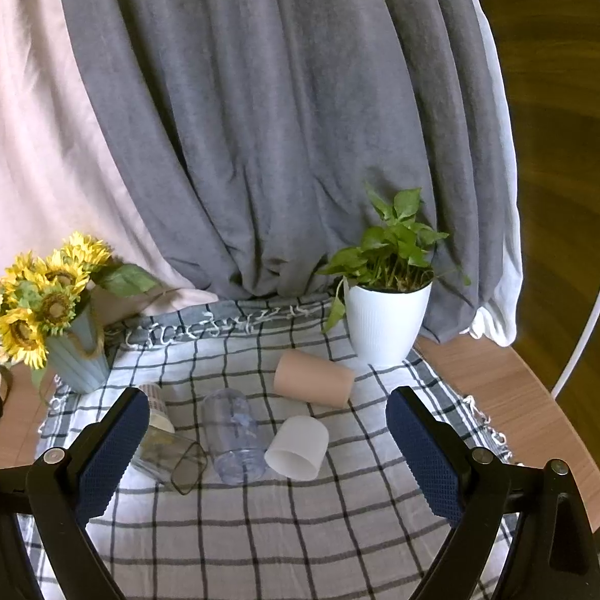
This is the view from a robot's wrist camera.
1. Does the brown cup at (311,379) have a width larger than 5 in? Reply YES or NO.
NO
2. wondering how long the brown cup at (311,379) is
Around 4 in, longest side.
3. How far is the white plant pot at (384,321) from me, looking through this camera?
Looks like 17 in.
